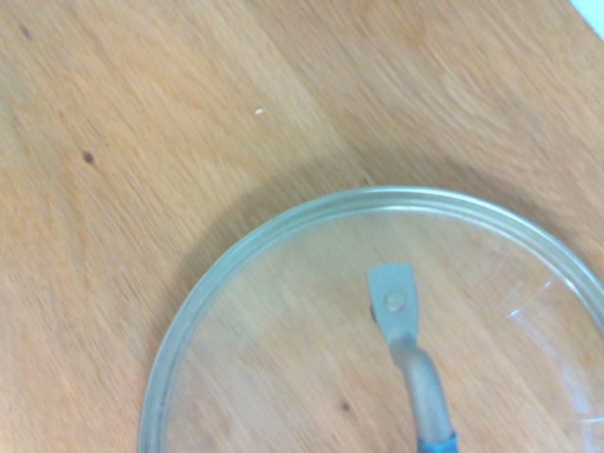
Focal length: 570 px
pixel x=83, y=149 depth value	21.0cm.
pixel x=173, y=307 distance from viewpoint	20.1cm.
viewer distance to pixel x=524, y=377	19.6cm.
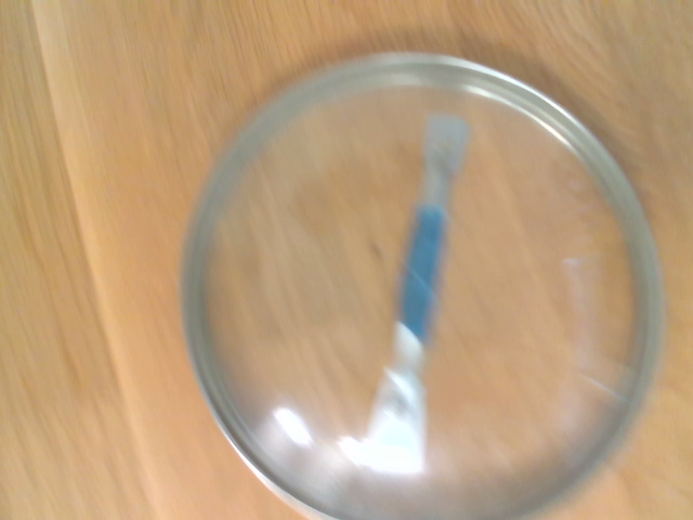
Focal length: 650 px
pixel x=91, y=486 depth value	23.8cm.
pixel x=507, y=437 distance from viewpoint	23.3cm.
viewer distance to pixel x=561, y=210	24.3cm.
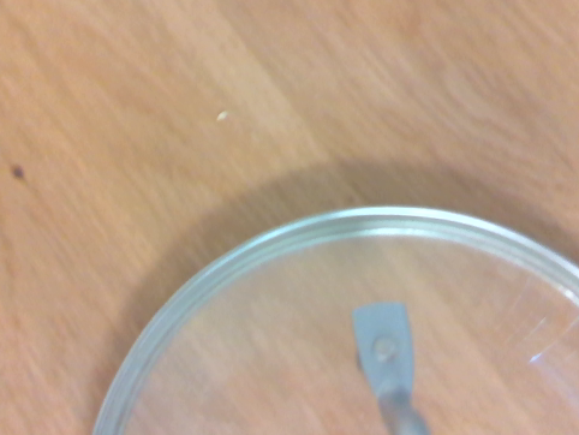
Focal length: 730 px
pixel x=97, y=282 depth value	21.5cm.
pixel x=320, y=39 distance from viewpoint	22.8cm.
viewer distance to pixel x=556, y=424	20.7cm.
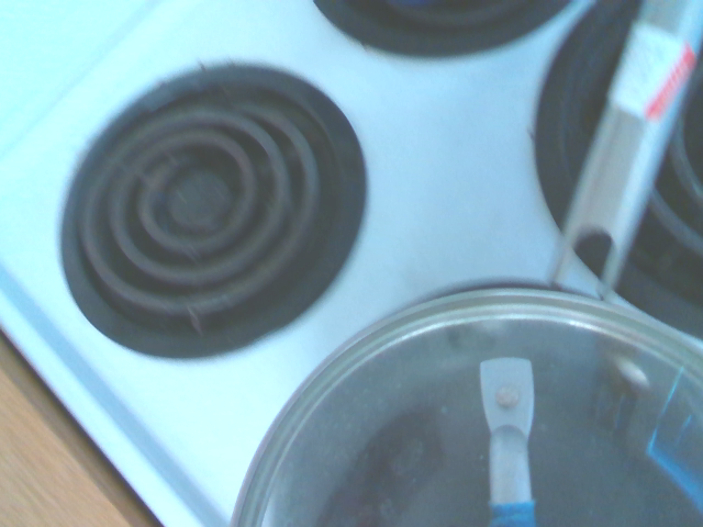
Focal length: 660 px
pixel x=232, y=316 depth value	35.9cm.
pixel x=60, y=495 distance from viewpoint	34.5cm.
viewer distance to pixel x=464, y=15	38.1cm.
